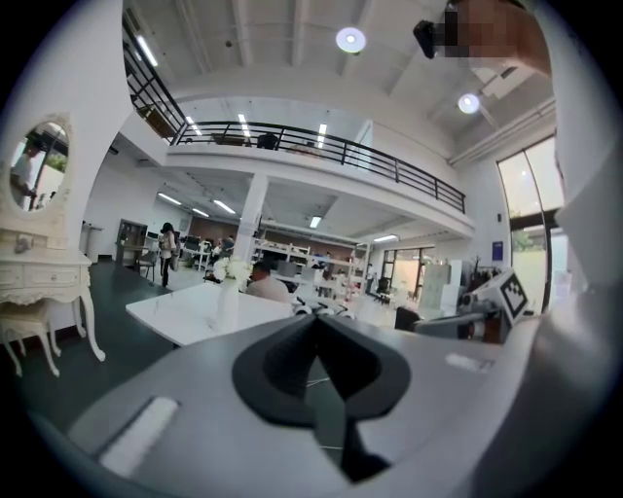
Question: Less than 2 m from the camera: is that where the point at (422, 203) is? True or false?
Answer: False

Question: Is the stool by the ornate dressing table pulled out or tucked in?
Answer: Tucked under the table

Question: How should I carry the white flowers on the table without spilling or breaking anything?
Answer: Hold the vase upright, gently

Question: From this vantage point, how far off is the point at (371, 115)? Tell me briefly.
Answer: Around 3.01 m.

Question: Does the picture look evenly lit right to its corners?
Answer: No, the room is bright but the corners fade to black around the round fisheye view.

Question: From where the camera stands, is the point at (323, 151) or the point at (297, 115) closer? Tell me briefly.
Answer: The point at (323, 151), I think.

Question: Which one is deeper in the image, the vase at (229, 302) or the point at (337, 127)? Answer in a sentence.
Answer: The point at (337, 127) is deeper.

